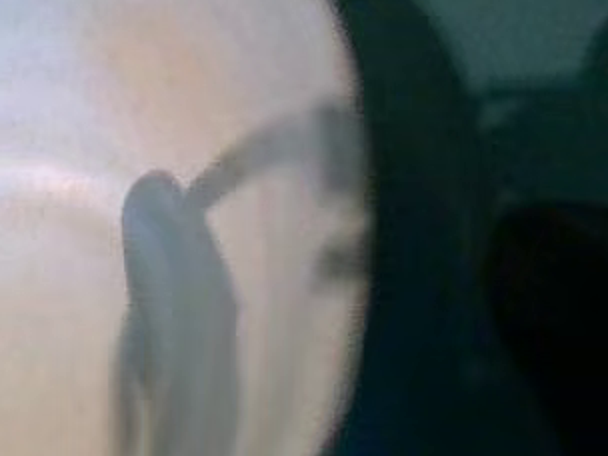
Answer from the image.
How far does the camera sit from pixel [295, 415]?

3.0 in

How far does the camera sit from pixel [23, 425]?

5.3 in

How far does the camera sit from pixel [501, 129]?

4.7 in

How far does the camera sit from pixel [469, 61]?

4.9 in

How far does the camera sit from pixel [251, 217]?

4.6 in

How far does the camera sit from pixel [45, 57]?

5.7 in

